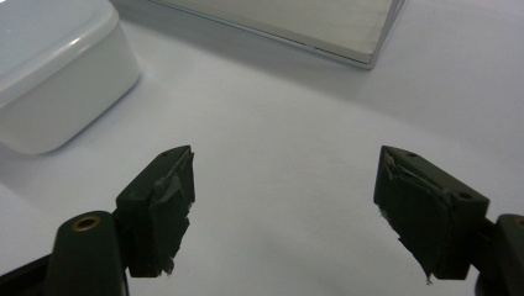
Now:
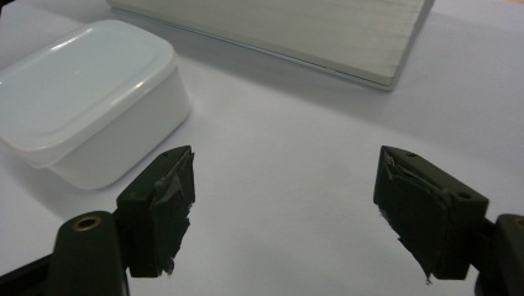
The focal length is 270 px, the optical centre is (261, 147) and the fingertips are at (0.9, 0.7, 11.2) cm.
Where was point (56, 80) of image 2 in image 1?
out of view
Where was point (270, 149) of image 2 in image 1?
[238, 125]
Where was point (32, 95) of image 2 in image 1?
out of view
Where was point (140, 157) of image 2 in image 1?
[88, 123]
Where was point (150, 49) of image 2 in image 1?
[88, 7]
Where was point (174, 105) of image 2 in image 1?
[122, 69]
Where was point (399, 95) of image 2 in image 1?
[379, 74]
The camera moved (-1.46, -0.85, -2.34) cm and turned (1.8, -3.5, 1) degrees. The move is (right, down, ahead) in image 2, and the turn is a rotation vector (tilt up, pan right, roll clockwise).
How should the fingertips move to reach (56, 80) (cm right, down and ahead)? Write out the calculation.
Match in image 1: out of view, so can't triangulate
Estimated depth ~ 19.1 cm
Right of the camera ~ -14.7 cm
Down from the camera ~ -4.8 cm
Offset = (right, down, depth) - fingertips = (-14.7, -4.8, 19.1) - (0.9, 0.7, 11.2) = (-15.6, -5.5, 7.9) cm
Would closing now pinch that exact spot? no
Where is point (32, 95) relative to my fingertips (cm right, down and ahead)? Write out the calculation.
Match in image 1: out of view, so can't triangulate
Estimated depth ~ 18.4 cm
Right of the camera ~ -15.8 cm
Down from the camera ~ -3.6 cm
Offset = (right, down, depth) - fingertips = (-15.8, -3.6, 18.4) - (0.9, 0.7, 11.2) = (-16.7, -4.3, 7.2) cm
Would closing now pinch that exact spot? no
